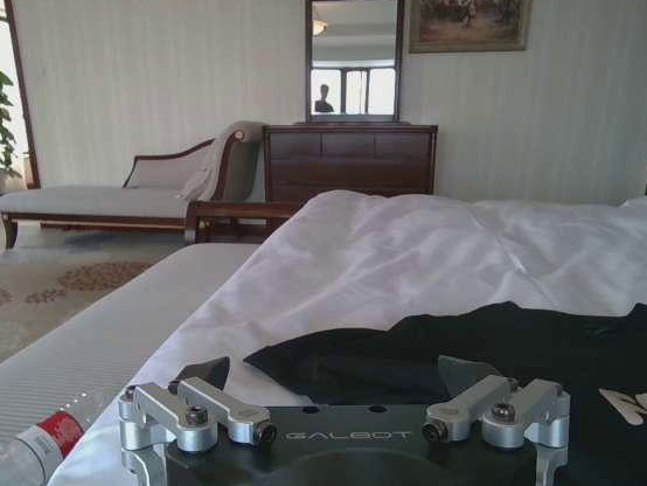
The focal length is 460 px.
Query: How far apart, point to point, are the point at (296, 87) and the point at (116, 23) (meters)? Digits only.
Result: 1.48
Query: In three-dimensional space, how far apart are the point at (269, 63) and the point at (456, 77) (meters)? Digits only.
Result: 1.38
Query: What is the depth value of the point at (439, 193) (meters)? Digits only.
Result: 3.59
Query: Compute the depth of the point at (456, 77) in camera coordinates. Measure in meters. Digits only.
Result: 3.39
Query: How far away from the viewer does the point at (165, 193) sit (meters)? Digits only.
Result: 3.33
